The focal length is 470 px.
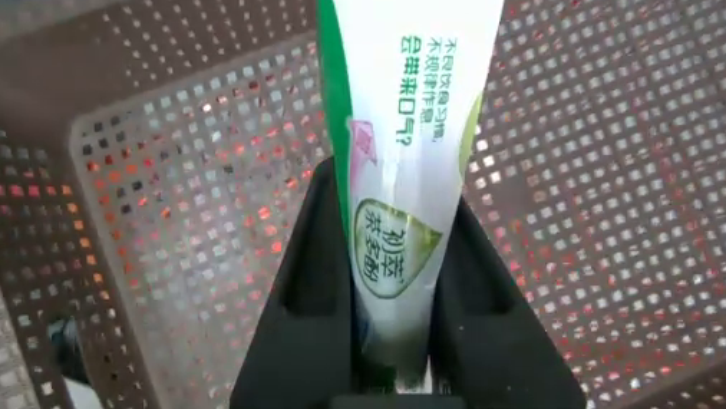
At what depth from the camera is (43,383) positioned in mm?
209

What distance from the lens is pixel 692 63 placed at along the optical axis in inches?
12.58

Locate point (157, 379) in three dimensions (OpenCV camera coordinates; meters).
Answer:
(-0.123, 0.104, 0.278)

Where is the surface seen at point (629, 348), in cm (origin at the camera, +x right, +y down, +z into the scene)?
(17.0, 9.2, 30.7)

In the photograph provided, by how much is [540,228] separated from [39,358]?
28.2 centimetres

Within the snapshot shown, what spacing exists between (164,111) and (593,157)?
27.5 cm

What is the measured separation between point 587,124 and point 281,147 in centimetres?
19.9

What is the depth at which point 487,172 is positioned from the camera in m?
0.301

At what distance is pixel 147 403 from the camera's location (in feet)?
0.883

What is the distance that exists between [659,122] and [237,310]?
300 millimetres

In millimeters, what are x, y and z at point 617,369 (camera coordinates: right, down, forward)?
(162, 105, 306)

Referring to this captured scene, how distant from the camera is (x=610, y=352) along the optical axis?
306 mm

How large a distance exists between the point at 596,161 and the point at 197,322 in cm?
27.2

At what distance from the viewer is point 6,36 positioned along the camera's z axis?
20.8 cm

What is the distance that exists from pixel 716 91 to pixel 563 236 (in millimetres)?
149

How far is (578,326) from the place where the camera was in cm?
30.5

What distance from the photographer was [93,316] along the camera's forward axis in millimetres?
258

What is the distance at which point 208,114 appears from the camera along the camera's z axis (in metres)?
0.286
